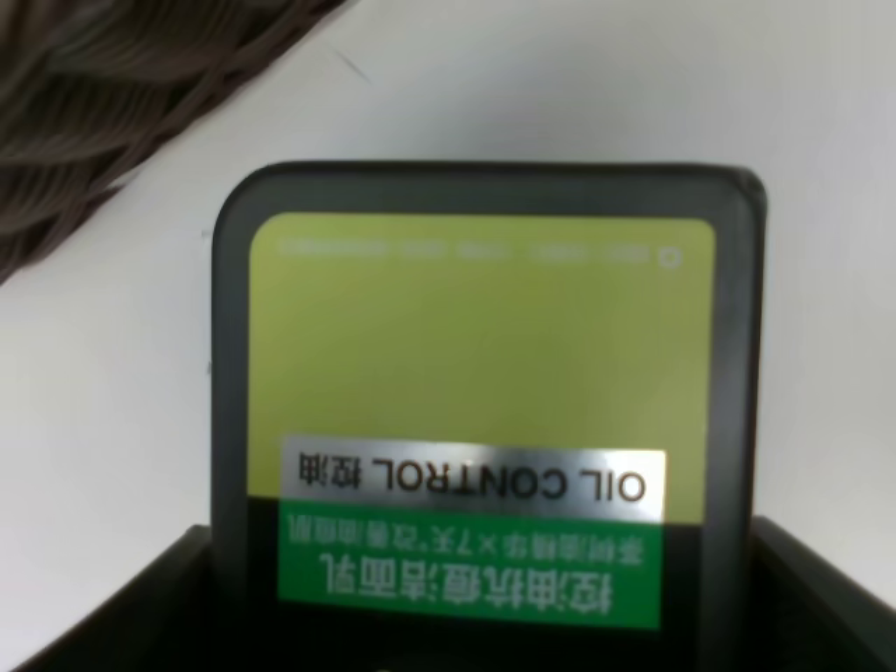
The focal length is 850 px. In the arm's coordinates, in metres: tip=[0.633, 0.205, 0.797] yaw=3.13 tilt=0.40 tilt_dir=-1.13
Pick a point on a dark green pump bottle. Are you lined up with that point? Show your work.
Dark green pump bottle: pixel (476, 406)
Where the gripper would land: (478, 546)
Error right in the image ≈ 0.004 m
Error up in the image ≈ 0.024 m
Image right, in the arm's axes = (cos(yaw), sin(yaw)) = (cos(3.13), sin(3.13)) = (-1.000, 0.012)
Image up, in the arm's axes = (-sin(yaw), cos(yaw)) = (-0.012, -1.000)
Move = error right × image right + error up × image up = 0.004 × (-1.000, 0.012) + 0.024 × (-0.012, -1.000) = (-0.004, -0.024) m
Target = tip + move = (0.633, 0.205) + (-0.004, -0.024) = (0.629, 0.181) m
Distance to move = √((-0.004)² + (-0.024)²) = 0.024 m
Lined up (within 0.02 m)? 0.024 ≥ 0.02, so no
